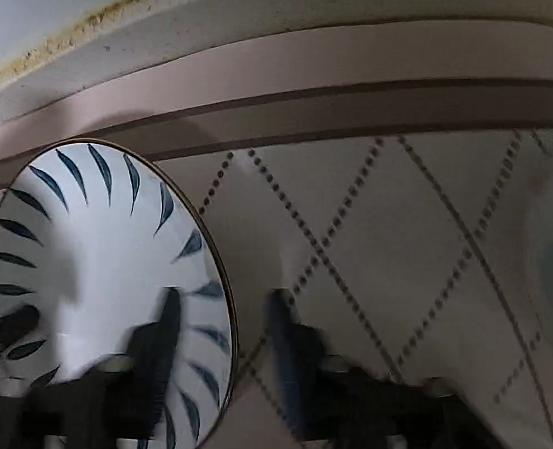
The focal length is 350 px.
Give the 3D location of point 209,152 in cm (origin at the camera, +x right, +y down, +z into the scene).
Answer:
(-3.0, -3.3, 15.3)

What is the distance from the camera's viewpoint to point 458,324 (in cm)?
12.6

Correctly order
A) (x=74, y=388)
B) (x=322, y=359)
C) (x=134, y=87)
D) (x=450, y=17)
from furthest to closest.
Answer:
(x=134, y=87)
(x=450, y=17)
(x=322, y=359)
(x=74, y=388)

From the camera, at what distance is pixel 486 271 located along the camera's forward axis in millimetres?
123

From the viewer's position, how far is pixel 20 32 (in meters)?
0.112

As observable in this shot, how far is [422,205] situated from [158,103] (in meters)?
0.131

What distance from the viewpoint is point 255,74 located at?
0.144 meters

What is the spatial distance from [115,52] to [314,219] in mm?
119

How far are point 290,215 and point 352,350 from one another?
0.205 ft

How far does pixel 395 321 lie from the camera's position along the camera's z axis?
13.2 cm

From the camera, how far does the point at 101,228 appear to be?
16.2 centimetres

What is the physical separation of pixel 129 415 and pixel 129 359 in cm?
1.7

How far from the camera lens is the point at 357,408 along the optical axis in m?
0.066

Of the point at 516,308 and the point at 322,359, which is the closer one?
the point at 322,359

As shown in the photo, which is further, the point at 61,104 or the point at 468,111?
the point at 61,104

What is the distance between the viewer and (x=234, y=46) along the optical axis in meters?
0.146

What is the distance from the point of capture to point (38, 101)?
0.168 metres

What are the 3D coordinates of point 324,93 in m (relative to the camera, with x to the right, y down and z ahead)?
(0.021, -0.055, 0.139)

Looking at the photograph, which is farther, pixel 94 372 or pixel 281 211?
pixel 281 211

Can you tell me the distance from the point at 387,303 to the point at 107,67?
171 millimetres

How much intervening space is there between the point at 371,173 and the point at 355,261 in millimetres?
36

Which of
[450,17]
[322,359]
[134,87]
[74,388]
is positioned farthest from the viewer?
[134,87]

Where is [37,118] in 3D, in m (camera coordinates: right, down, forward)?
(-0.155, -0.070, 0.182)
